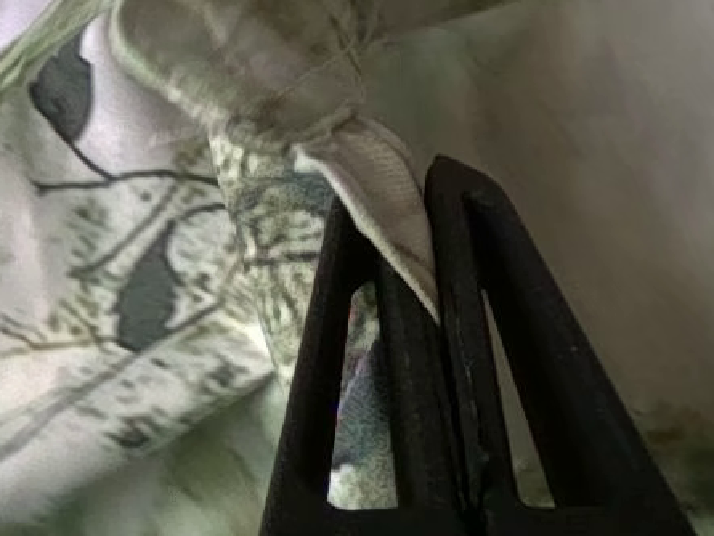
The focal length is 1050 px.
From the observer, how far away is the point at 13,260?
0.646ft

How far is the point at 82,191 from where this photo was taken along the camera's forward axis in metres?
0.200

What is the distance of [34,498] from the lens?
0.610 feet

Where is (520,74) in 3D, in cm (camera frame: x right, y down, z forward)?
(4.0, -4.8, 25.9)

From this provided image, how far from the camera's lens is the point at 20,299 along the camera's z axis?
195mm

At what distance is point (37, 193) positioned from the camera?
0.655ft

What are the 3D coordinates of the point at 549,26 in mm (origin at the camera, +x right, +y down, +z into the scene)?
(48, -62, 265)

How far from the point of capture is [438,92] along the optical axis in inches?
9.82

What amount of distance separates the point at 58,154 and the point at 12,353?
1.56 inches

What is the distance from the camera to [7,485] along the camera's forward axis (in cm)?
18.3

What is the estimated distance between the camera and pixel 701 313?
24.4 cm

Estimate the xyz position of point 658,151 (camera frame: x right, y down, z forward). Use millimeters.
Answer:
(74, -29, 262)

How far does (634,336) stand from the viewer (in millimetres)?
236
